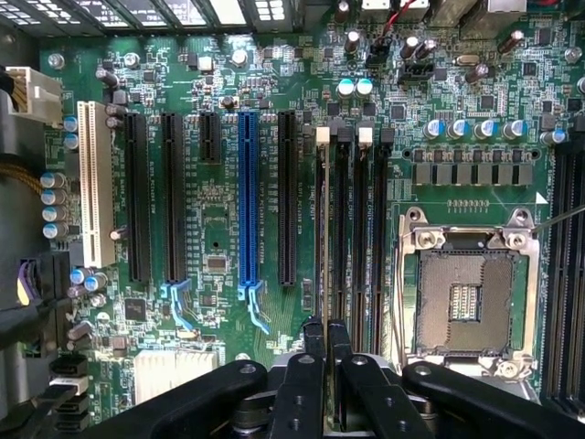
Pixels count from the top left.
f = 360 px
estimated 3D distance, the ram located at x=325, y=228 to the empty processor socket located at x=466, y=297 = 8 cm
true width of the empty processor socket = 5 cm
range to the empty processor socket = 19 cm
